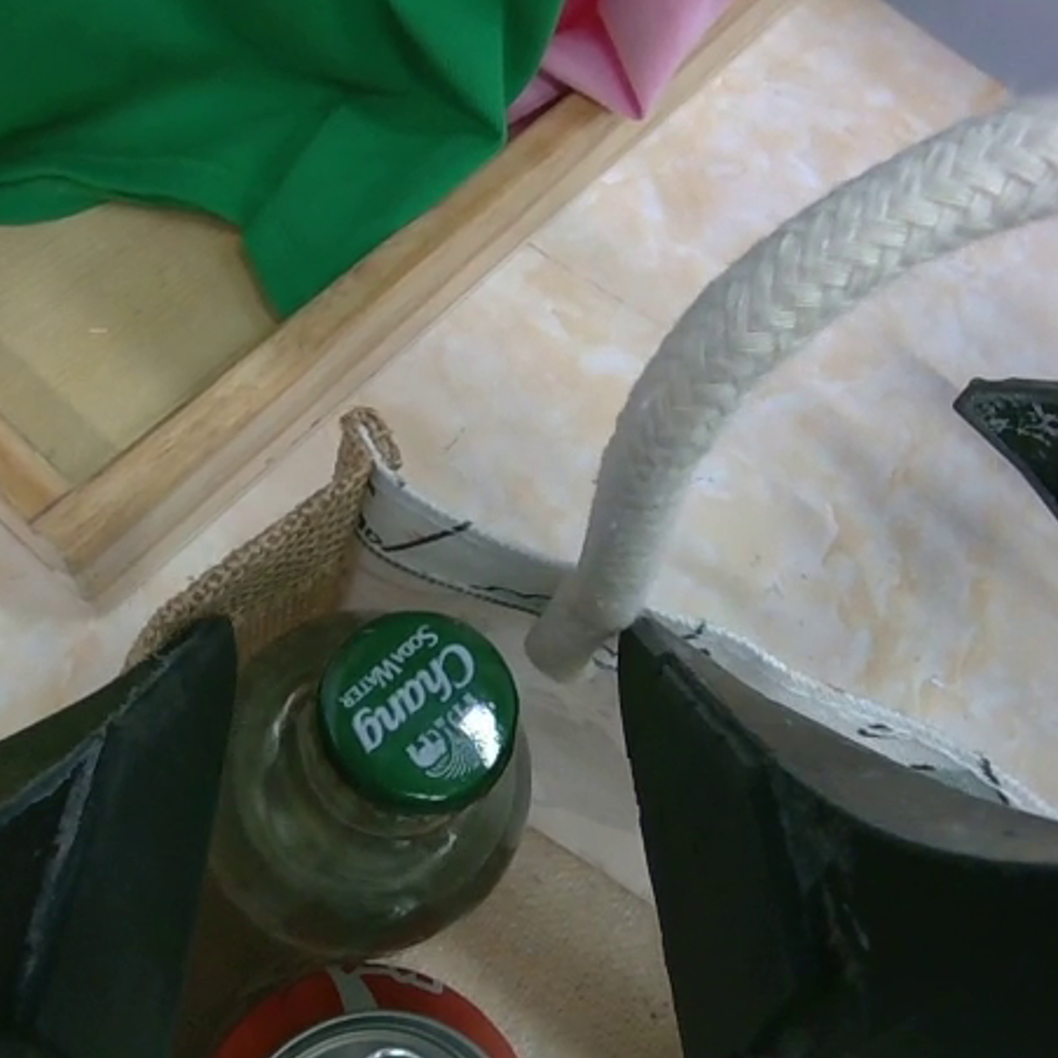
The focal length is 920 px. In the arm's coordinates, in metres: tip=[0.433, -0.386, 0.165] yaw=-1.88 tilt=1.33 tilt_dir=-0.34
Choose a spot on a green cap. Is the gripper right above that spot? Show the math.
Green cap: at (417, 708)
Where the gripper would land: (370, 796)
Offset right in the image ≈ -0.004 m
Offset up in the image ≈ -0.019 m (as if seen from straight overhead; perspective puts the point's pixel above the landing spot)
Image right, in the arm's axes = (cos(yaw), sin(yaw)) = (cos(-1.88), sin(-1.88)) = (-0.304, -0.953)
Image up, in the arm's axes = (-sin(yaw), cos(yaw)) = (0.953, -0.304)
Move = offset right × image right + offset up × image up = -0.004 × (-0.304, -0.953) + (-0.019) × (0.953, -0.304) = (-0.017, 0.010) m
New position = tip + move = (0.433, -0.386) + (-0.017, 0.010) = (0.416, -0.376) m
Distance to move = √((-0.017)² + 0.010²) = 0.01972 m
Lined up (within 0.02 m)? 0.01972 < 0.02, so yes
